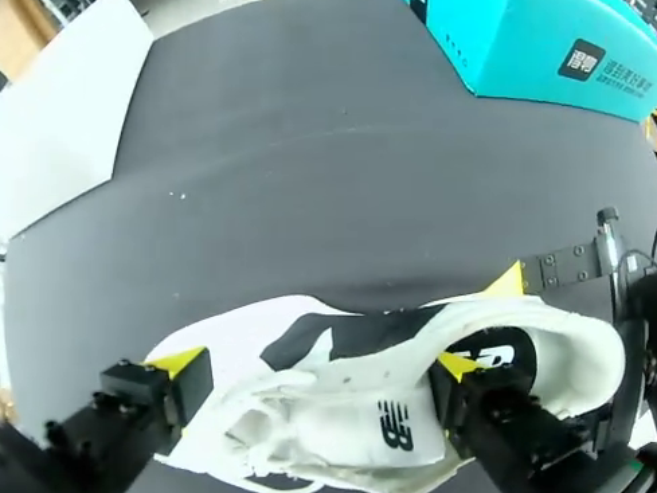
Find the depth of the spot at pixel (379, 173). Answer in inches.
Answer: I'd estimate 8.6 in.
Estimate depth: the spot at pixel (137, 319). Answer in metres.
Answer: Approximately 0.211 m.
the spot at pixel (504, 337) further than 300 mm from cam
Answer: No
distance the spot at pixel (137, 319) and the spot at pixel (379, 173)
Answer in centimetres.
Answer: Best guess: 24.9 cm.
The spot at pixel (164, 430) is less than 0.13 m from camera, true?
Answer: Yes
